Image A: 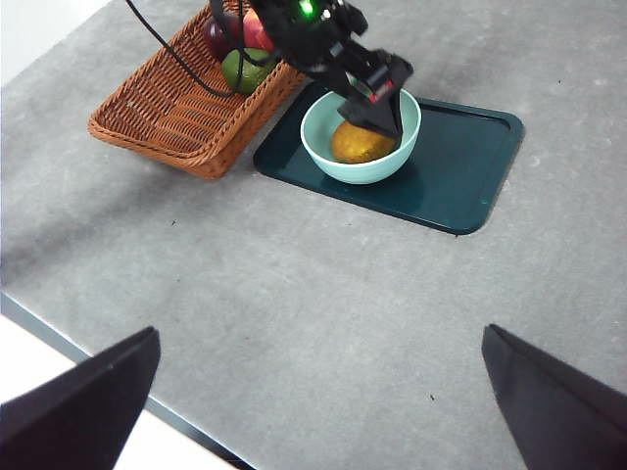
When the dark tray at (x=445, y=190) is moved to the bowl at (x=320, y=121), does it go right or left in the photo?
left
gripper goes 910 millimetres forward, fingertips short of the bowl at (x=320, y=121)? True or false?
false
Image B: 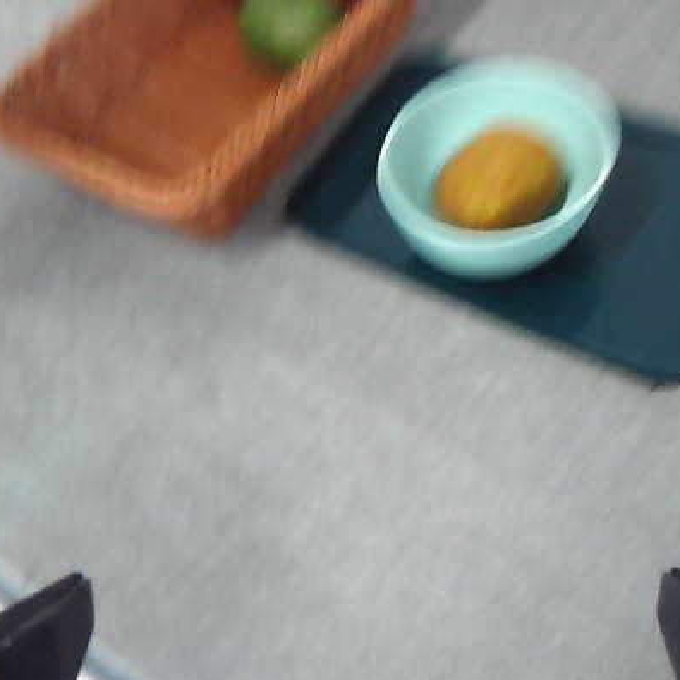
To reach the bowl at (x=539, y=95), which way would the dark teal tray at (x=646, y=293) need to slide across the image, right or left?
left
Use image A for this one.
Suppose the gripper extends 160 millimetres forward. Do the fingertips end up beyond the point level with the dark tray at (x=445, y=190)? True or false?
false
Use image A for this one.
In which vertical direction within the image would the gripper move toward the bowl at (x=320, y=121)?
up
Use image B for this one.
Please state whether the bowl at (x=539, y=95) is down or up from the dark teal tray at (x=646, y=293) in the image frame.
up
